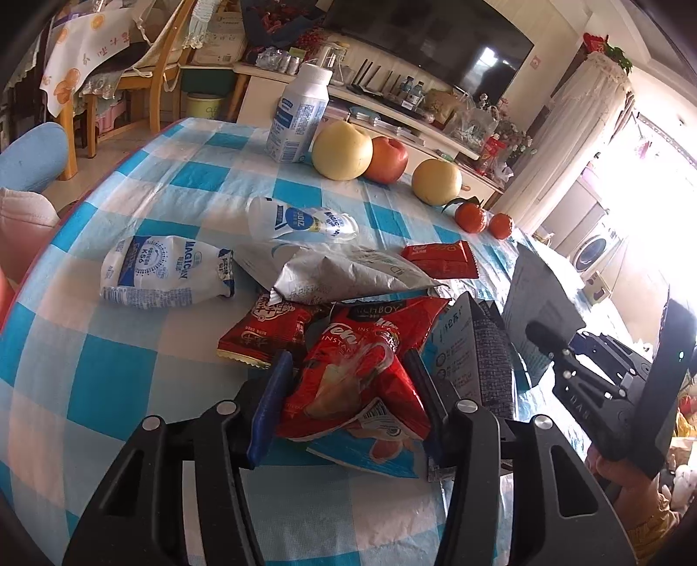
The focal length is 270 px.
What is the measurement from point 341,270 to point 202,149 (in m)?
0.28

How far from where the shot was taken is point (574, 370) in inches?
5.49

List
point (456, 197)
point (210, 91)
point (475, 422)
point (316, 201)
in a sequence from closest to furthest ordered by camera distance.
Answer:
point (475, 422), point (316, 201), point (456, 197), point (210, 91)

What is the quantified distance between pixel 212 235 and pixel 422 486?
240 mm

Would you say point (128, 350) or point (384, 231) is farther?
point (384, 231)

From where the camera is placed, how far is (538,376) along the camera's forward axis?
21.2 cm

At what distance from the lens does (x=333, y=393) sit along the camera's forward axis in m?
0.10

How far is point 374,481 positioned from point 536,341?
0.17 m

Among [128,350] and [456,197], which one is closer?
[128,350]

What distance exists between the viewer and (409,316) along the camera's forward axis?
0.14 m

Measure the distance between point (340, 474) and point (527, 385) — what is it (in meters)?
0.23

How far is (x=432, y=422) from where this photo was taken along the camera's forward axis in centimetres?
7.4

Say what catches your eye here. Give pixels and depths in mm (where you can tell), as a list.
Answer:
- upright milk bottle (301, 118): 271 mm
- blue-checked tablecloth (109, 370)
- white pouch (161, 272): 133 mm
- blue packet (362, 457): 118 mm
- crushed bottle (301, 220): 196 mm
- crumpled red instant-drink packet (349, 392): 99 mm

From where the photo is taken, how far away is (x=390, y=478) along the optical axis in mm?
130

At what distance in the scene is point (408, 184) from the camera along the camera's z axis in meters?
0.43

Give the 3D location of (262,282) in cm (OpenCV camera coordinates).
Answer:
(-5.3, -0.4, 15.7)

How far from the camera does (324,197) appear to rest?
297 millimetres

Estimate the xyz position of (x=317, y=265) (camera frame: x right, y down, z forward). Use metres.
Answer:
(-0.018, -0.013, 0.149)
